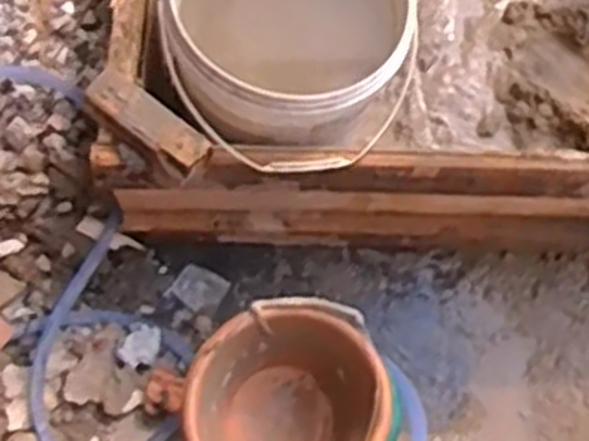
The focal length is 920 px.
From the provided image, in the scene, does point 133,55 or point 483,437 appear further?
point 483,437

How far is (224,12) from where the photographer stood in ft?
4.18

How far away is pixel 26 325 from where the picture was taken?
1317 mm

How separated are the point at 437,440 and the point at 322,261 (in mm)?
309

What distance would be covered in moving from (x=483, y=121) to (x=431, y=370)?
0.40 metres

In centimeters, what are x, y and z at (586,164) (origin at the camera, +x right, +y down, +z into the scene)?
(35.8, -6.9, 111.0)

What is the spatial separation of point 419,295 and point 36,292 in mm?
556

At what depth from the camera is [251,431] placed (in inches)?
49.87

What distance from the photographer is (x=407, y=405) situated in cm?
115.0

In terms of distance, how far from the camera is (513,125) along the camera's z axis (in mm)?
1438

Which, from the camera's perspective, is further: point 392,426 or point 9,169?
point 9,169

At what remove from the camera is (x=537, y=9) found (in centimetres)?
149.2

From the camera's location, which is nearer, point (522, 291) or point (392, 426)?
point (392, 426)

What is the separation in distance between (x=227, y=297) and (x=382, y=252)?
241 millimetres

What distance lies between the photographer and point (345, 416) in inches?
49.65

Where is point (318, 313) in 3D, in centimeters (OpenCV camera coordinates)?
(3.1, 11.7, 116.1)

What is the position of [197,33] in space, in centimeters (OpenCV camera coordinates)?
(-13.5, -26.2, 128.8)

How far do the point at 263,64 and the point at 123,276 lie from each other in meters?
0.37

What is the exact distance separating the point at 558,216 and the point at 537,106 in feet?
0.64

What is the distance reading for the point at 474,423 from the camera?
132.5cm

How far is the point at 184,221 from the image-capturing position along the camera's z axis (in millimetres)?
1329
